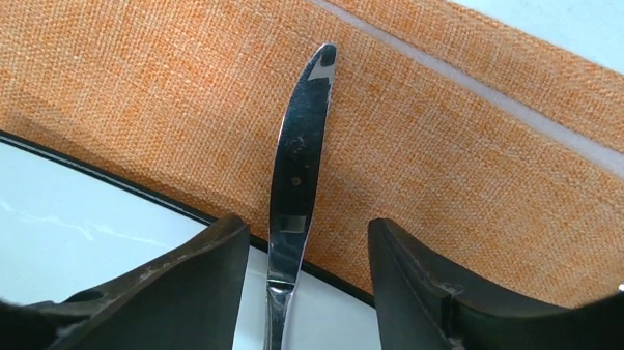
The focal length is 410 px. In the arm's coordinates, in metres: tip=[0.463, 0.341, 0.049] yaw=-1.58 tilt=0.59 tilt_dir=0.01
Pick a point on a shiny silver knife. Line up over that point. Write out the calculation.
Shiny silver knife: at (303, 123)
Spot straight below the gripper: (306, 219)
Offset right in the picture ≈ -0.001 m
Offset up in the picture ≈ 0.036 m
Picture right, in the arm's axes = (cos(yaw), sin(yaw)) = (cos(-1.58), sin(-1.58)) = (-0.009, -1.000)
Picture up, in the arm's axes = (-sin(yaw), cos(yaw)) = (1.000, -0.009)
Move = offset right × picture right + offset up × picture up = -0.001 × (-0.009, -1.000) + 0.036 × (1.000, -0.009) = (0.036, 0.001) m
New position = tip + move = (0.463, 0.341) + (0.036, 0.001) = (0.499, 0.342) m
Distance to move = √(0.036² + 0.001²) = 0.036 m
Lined up before moving (within 0.02 m)? 0.036 ≥ 0.02, so no
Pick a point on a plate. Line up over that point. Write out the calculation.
Plate: at (68, 227)
Spot straight below the gripper: (306, 219)
Offset right in the picture ≈ -0.096 m
Offset up in the picture ≈ -0.007 m
Picture right, in the arm's axes = (cos(yaw), sin(yaw)) = (cos(-1.58), sin(-1.58)) = (-0.009, -1.000)
Picture up, in the arm's axes = (-sin(yaw), cos(yaw)) = (1.000, -0.009)
Move = offset right × picture right + offset up × picture up = -0.096 × (-0.009, -1.000) + (-0.007) × (1.000, -0.009) = (-0.006, 0.096) m
New position = tip + move = (0.463, 0.341) + (-0.006, 0.096) = (0.457, 0.437) m
Distance to move = √((-0.006)² + 0.096²) = 0.096 m
Lined up before moving (within 0.02 m)? 0.096 ≥ 0.02, so no
